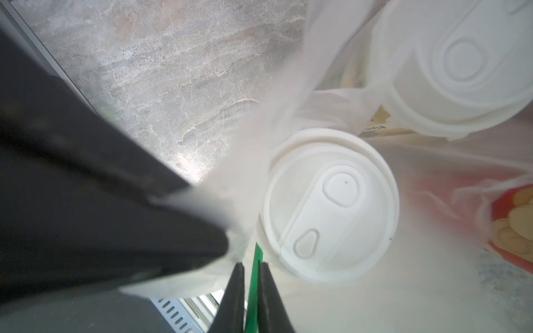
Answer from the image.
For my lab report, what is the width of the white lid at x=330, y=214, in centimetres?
7.6 cm.
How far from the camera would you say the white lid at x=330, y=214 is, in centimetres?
10.8 cm.
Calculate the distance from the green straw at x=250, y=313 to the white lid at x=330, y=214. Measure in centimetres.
6.3 cm.
